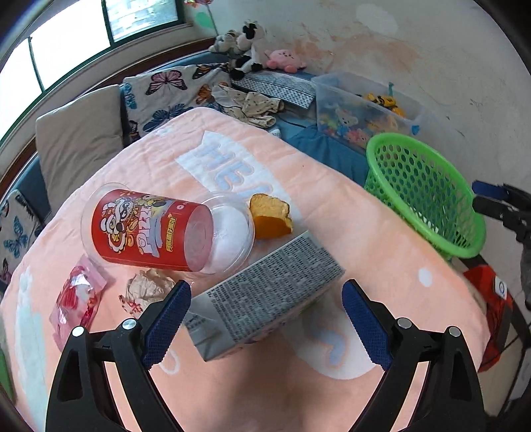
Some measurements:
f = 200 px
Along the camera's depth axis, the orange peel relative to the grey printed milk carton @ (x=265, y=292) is farther.
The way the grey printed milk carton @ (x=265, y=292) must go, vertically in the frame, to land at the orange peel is up.
